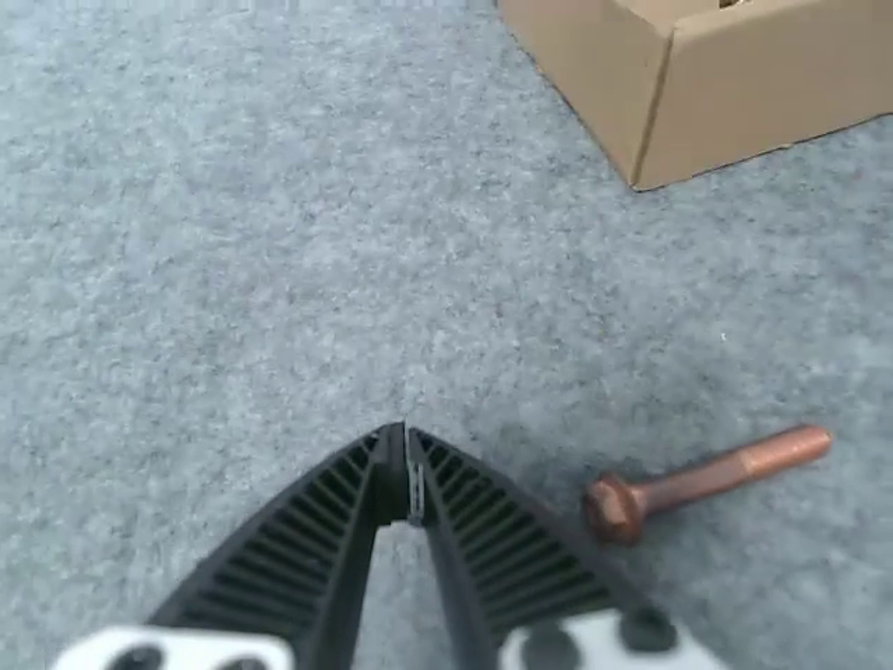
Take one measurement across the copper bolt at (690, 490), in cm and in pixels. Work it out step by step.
Real span ~ 6.4 cm
Edge pixels: (587, 516), (797, 465)
Apparent span = sqrt((797 - 587)**2 + (516 - 465)**2) = 216 px
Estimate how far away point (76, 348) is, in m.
0.220
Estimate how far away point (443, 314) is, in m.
0.220
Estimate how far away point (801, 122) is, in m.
0.240
